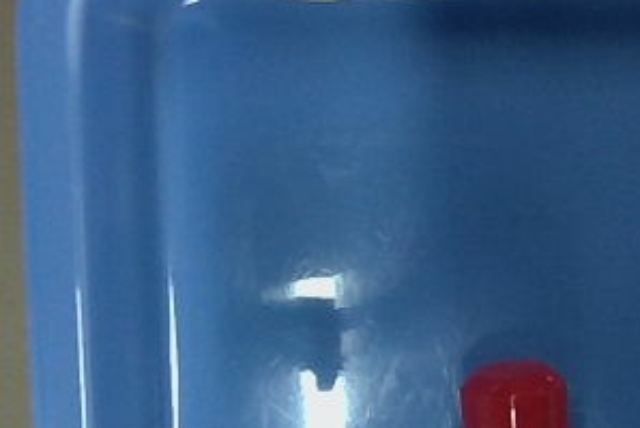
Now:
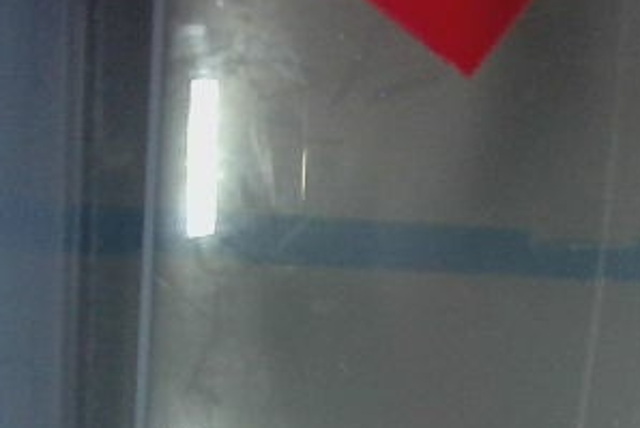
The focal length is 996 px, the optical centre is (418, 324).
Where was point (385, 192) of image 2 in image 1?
out of view
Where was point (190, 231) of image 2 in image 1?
out of view
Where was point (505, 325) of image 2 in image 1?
out of view
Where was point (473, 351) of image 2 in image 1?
out of view
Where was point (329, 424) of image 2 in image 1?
out of view
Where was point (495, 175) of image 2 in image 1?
out of view
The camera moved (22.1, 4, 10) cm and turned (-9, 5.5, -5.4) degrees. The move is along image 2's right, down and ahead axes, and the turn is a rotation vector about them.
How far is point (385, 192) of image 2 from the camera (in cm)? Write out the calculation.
Same point in image 1: out of view, so can't triangulate
Depth by eye ≈ 19.7 cm
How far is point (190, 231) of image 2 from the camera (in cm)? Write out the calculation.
Same point in image 1: out of view, so can't triangulate
Depth by eye ≈ 19.6 cm
